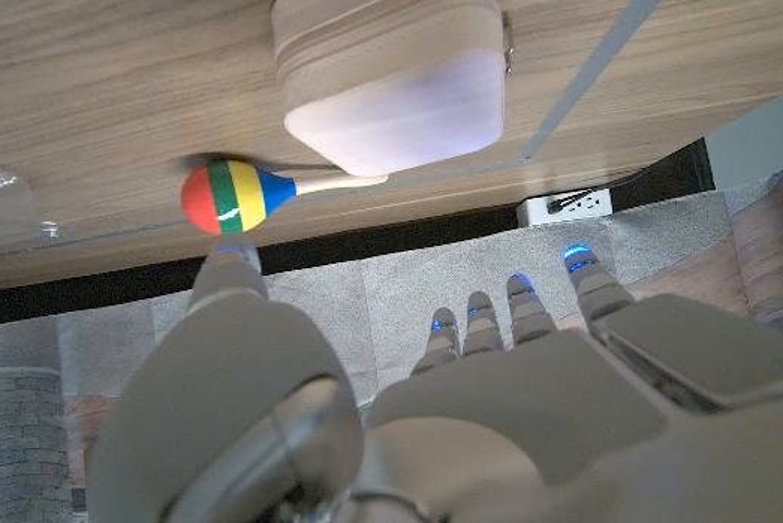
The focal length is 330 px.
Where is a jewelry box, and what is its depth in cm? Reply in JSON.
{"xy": [394, 74], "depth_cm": 12.8}
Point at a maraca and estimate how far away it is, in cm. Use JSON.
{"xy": [244, 197], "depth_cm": 26.9}
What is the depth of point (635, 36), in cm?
19.9
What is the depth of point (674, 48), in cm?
21.7
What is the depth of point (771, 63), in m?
0.250
